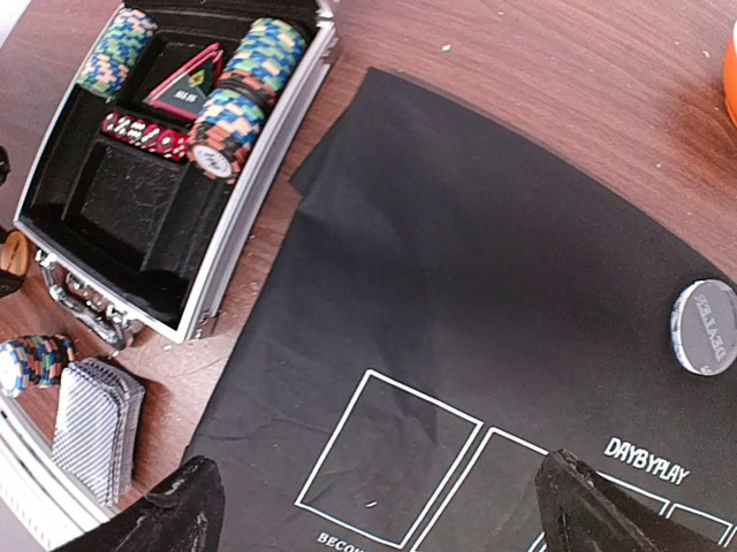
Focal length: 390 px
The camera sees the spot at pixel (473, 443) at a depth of 20.0 centimeters.
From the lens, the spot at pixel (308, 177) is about 21.5 centimeters away.
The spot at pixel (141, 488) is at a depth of 22.2 centimeters.
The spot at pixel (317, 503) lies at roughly 20.2 centimeters from the camera.
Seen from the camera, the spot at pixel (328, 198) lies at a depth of 21.0 centimeters.
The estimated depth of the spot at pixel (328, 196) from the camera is 21.0 centimeters.
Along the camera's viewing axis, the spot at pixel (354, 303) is 20.7 centimeters out.
